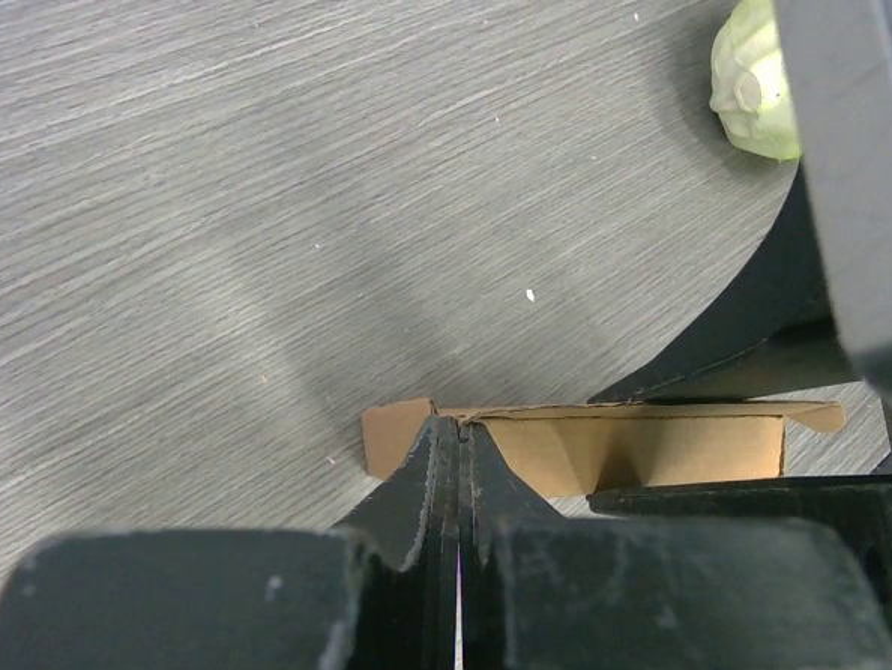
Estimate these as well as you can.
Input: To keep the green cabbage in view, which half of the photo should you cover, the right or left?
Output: Left.
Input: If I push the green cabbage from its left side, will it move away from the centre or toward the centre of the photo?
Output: Away from the centre.
